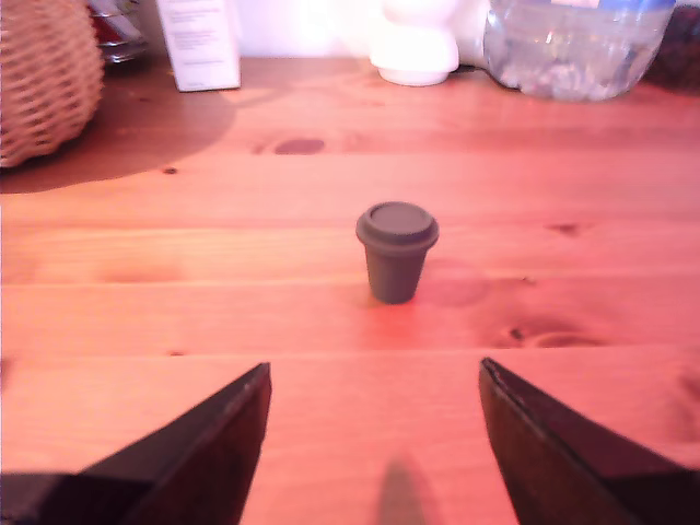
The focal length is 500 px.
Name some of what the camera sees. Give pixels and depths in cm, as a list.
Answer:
- wicker basket (43,77): 30.6 cm
- reddish wooden table (328,327): 21.9 cm

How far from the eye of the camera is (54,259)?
0.846 ft

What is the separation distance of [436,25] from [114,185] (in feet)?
0.982

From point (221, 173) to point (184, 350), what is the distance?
6.14 inches

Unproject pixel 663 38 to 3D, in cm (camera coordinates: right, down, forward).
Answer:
(29.0, -20.7, 45.8)

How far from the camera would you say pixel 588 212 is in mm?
292

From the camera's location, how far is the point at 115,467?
83 mm

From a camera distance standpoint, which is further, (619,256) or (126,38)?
(126,38)

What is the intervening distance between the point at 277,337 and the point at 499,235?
0.137 meters

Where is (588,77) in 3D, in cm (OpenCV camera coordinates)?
(20.2, -15.6, 42.0)

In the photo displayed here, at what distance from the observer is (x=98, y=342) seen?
8.36 inches

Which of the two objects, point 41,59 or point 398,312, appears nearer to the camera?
point 398,312

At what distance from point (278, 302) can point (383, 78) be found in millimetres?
323

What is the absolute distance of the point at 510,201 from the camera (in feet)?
0.992

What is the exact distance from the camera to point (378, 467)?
16.8cm

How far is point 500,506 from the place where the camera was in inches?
6.20

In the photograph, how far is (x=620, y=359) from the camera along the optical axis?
0.673 ft
